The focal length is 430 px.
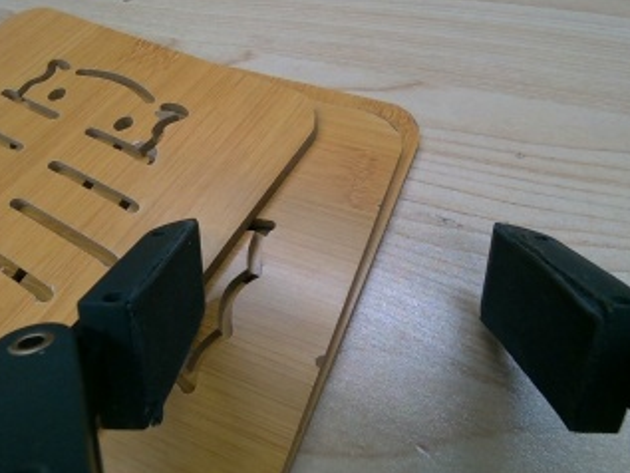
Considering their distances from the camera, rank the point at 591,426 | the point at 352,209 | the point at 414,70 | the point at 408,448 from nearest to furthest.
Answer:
1. the point at 591,426
2. the point at 408,448
3. the point at 352,209
4. the point at 414,70

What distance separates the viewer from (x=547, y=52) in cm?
15.6

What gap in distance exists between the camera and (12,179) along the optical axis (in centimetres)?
12.9

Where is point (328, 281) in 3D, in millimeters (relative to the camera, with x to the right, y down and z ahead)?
(3, 11, 108)

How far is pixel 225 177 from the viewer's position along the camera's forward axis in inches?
4.89

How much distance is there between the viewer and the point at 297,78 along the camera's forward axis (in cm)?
15.7

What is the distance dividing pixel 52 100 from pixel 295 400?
5.36 inches

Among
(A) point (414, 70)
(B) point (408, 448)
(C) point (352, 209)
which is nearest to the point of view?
(B) point (408, 448)

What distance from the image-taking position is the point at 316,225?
11.6cm

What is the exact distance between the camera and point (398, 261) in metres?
0.12

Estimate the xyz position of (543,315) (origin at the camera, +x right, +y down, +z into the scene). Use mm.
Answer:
(39, 13, 74)

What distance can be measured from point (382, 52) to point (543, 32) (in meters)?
0.06

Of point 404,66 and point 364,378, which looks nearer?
point 364,378

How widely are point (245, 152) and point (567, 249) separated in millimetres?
88

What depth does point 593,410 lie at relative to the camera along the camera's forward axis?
0.07 metres

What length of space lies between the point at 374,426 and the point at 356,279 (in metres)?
0.04

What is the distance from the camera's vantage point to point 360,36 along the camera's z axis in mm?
167

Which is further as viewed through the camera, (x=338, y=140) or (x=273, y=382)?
(x=338, y=140)

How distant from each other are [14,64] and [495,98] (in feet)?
0.57

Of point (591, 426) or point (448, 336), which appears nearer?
point (591, 426)

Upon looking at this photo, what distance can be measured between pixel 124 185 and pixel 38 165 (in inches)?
1.22

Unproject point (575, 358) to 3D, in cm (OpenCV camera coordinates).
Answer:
(4.0, 1.9, 6.7)

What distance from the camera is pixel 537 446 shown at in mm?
92
